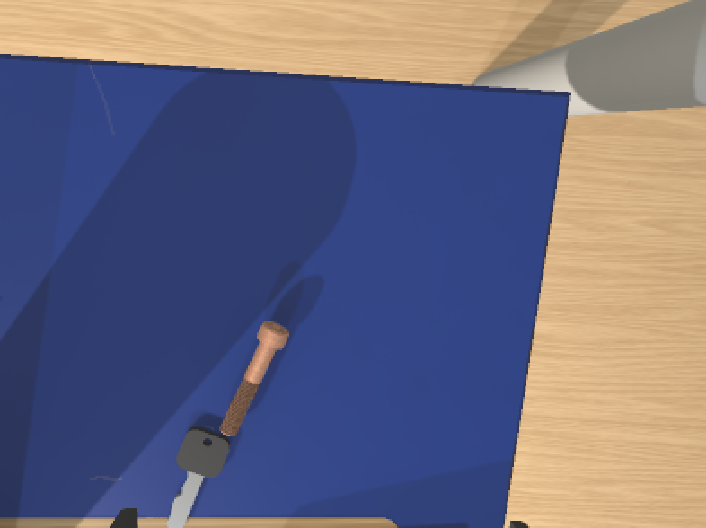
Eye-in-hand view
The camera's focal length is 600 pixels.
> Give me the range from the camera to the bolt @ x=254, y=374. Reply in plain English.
The depth is 25.2 cm.
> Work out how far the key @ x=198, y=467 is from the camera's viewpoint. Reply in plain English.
Estimated at 26.7 cm.
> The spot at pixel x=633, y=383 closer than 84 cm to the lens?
no
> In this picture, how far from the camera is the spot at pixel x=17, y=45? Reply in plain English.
108.2 cm or so.
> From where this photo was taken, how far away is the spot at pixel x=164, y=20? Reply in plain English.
Roughly 109.1 cm from the viewpoint.
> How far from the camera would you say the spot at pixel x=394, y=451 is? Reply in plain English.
About 27.5 cm from the camera.
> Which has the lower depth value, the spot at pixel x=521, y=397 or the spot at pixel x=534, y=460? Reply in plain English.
The spot at pixel x=521, y=397 is closer.
